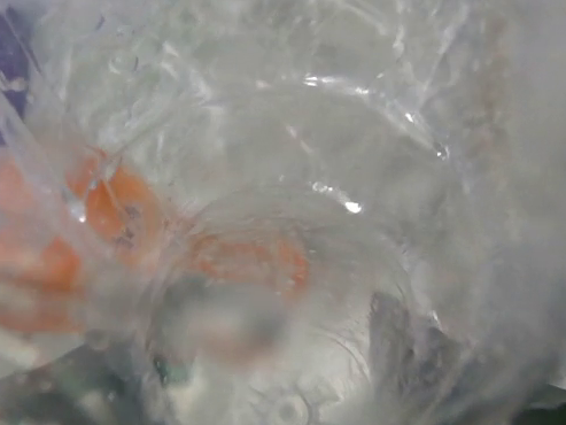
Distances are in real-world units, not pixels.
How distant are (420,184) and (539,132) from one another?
72 mm

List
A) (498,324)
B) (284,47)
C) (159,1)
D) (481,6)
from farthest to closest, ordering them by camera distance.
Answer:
1. (159,1)
2. (284,47)
3. (481,6)
4. (498,324)

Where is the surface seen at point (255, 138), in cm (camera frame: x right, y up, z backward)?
(-1.9, 5.1, -32.0)

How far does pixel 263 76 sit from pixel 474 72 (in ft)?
0.49

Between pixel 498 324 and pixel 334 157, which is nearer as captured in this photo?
pixel 498 324

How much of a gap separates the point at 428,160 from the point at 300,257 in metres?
0.10

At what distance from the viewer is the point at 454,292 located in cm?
25.6

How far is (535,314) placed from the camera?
237mm

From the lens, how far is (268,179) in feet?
1.01

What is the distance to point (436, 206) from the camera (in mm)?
270

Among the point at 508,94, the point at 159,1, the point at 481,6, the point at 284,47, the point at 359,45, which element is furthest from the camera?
the point at 159,1

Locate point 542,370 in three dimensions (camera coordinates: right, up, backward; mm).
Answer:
(142, -86, -232)

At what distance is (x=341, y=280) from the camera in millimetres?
270

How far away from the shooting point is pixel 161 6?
0.41m

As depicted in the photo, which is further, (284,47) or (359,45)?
(284,47)

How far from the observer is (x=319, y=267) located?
274 mm

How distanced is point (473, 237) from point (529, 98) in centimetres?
8.8

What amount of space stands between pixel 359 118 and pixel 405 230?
8.2 centimetres

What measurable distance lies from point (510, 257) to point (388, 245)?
7.0 centimetres

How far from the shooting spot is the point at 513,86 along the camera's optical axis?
26.6 cm

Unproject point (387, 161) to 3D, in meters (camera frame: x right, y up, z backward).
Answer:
(0.067, 0.032, -0.287)

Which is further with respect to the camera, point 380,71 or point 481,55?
point 380,71

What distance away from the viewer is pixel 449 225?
10.45 inches
